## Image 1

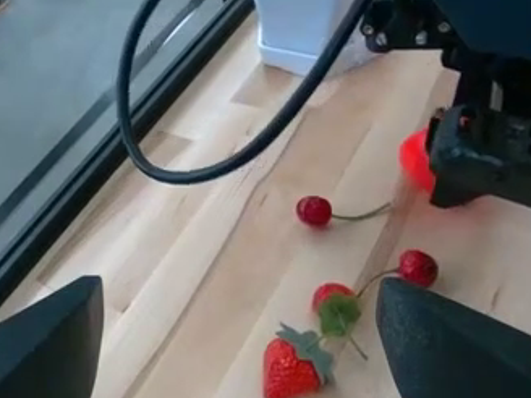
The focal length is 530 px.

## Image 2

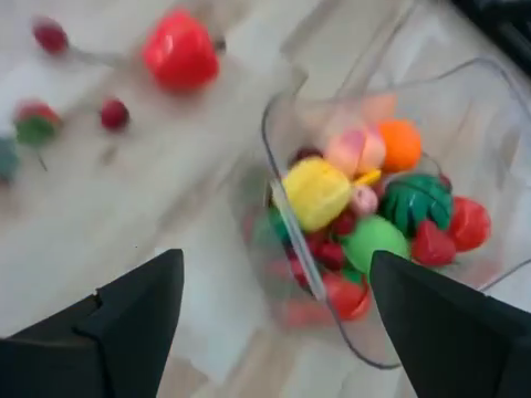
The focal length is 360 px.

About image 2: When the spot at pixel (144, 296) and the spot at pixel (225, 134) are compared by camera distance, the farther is the spot at pixel (225, 134).
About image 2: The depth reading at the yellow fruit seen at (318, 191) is 25.4 cm.
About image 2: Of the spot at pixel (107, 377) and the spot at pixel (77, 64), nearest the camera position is the spot at pixel (107, 377).
